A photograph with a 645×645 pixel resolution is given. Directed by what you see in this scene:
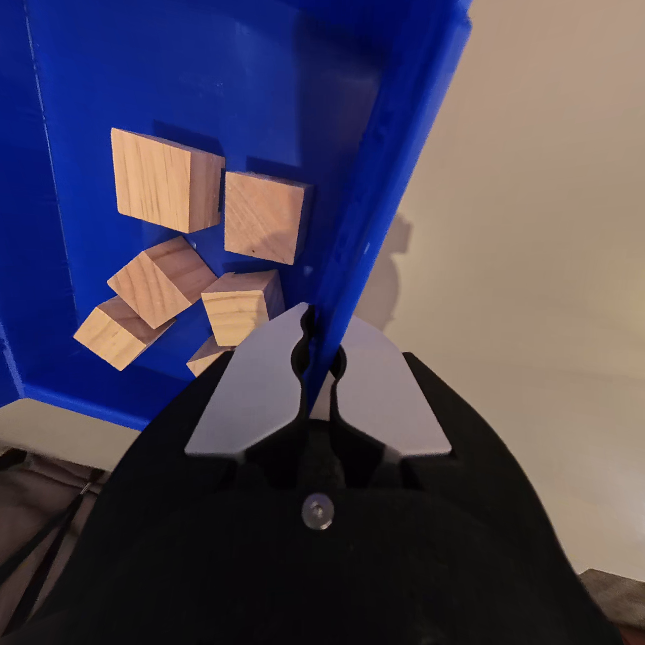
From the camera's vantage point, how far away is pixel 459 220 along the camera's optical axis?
16.5cm

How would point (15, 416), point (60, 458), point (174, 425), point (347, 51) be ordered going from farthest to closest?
point (60, 458) > point (15, 416) > point (347, 51) > point (174, 425)

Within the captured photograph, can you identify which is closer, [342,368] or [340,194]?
[342,368]

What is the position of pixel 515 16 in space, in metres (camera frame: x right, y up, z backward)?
(0.087, 0.138, -0.122)

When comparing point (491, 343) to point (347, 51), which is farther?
point (491, 343)

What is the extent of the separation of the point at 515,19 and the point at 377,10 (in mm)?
73

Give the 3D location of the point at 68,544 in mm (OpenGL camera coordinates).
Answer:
(-301, -263, -321)

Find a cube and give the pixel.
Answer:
(206,359)

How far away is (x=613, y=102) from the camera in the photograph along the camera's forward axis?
0.430 ft

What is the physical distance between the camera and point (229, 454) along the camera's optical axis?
0.06m

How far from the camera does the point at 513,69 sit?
5.11 inches

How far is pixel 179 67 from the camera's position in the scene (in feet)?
0.45

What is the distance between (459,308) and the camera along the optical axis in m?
0.19

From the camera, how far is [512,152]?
0.475 feet

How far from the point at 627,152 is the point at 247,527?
0.753 ft

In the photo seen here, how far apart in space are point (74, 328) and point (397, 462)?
0.26 meters

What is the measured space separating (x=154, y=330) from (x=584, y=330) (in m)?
0.30

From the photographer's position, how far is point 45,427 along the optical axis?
0.32 m

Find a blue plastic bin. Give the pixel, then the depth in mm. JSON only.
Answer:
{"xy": [384, 167], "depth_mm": 84}
